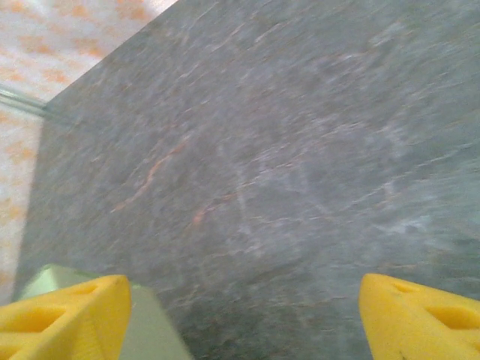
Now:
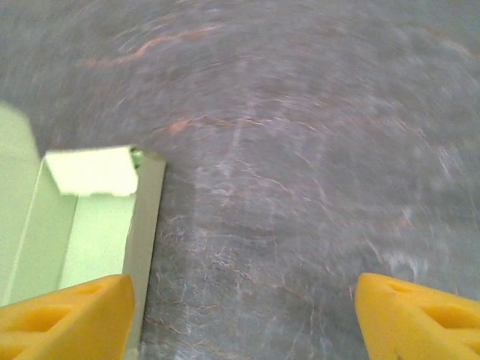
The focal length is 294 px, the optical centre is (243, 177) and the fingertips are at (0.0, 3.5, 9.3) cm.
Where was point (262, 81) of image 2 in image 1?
[239, 152]
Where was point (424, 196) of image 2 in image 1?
[393, 167]
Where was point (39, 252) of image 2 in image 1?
out of view
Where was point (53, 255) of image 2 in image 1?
out of view
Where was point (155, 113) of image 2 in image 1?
[179, 216]
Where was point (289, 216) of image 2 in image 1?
[307, 239]
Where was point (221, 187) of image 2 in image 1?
[250, 244]
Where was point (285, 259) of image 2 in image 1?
[322, 274]
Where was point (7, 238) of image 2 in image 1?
out of view
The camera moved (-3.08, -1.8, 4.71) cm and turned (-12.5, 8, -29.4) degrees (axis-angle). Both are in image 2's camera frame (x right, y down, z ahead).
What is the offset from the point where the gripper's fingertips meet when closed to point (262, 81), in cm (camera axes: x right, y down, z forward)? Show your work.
Match in image 1: (239, 152)
Lens distortion: small
Without the rotation = (239, 152) rotated by (12.5, -8, 29.4) degrees = (229, 78)
Disparity in x = 229 - 262 = -33 px
Pixels from centre = 229 - 243 = -14 px
Depth = (focal length · move right - pixels from centre · move ahead) / disparity = (294 · (-3.08) - (-14) · 4.71) / (-33) = (-905.52 - (-65.94)) / (-33) = -839.58 / (-33) = 25.4 cm
Right of the camera = (x - centre x) · depth / focal length = (262 - 243) · 25.4 / 294 = 1.6 cm
Down from the camera = (y - centre y) · depth / focal length = (81 - 177) · 25.4 / 294 = -8.3 cm
From the fingertips = (right, down, depth) - fingertips = (1.6, -8.3, 25.4) - (0.0, 3.5, 9.3) = (1.6, -11.8, 16.1) cm
Between the fingers? no
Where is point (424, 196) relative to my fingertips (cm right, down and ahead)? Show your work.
Match in image 1: (393, 167)
Lens distortion: small
Without the rotation = (393, 167) rotated by (12.5, -8, 29.4) degrees = (349, 169)
Disparity in x = 349 - 424 = -75 px
Pixels from centre = 349 - 243 = 106 px
Depth = (focal length · move right - pixels from centre · move ahead) / disparity = (294 · (-3.08) - 106 · 4.71) / (-75) = (-905.52 - 499.26) / (-75) = -1404.78 / (-75) = 18.7 cm
Right of the camera ≈ 11.7 cm
Down from the camera ≈ 1.2 cm
From the fingertips = (right, down, depth) - fingertips = (11.7, 1.2, 18.7) - (0.0, 3.5, 9.3) = (11.7, -2.3, 9.4) cm
Between the fingers? no
